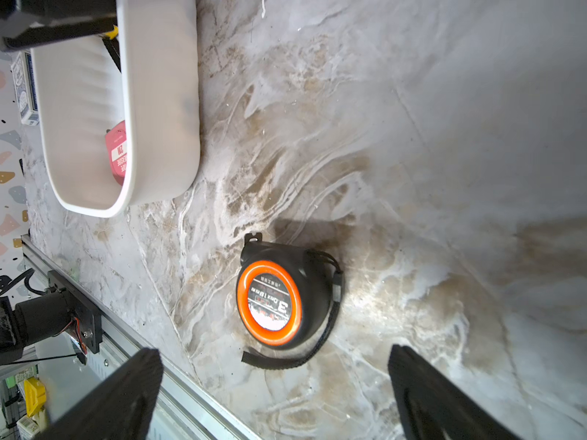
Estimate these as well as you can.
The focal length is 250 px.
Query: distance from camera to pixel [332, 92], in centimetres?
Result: 14.4 cm
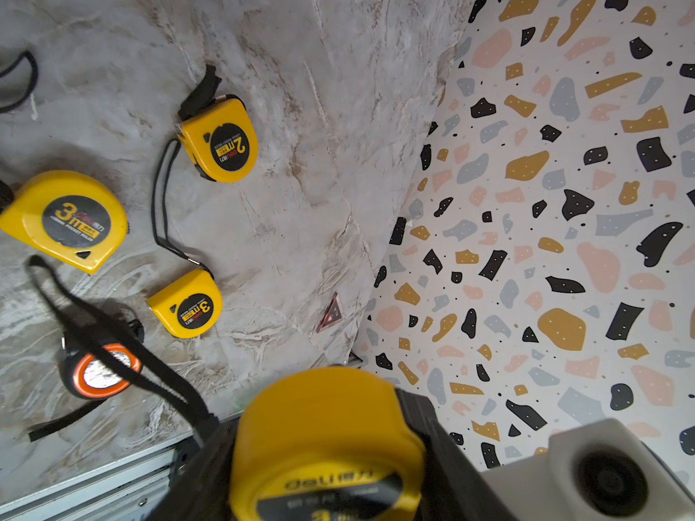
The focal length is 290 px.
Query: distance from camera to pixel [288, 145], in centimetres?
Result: 31.7 cm
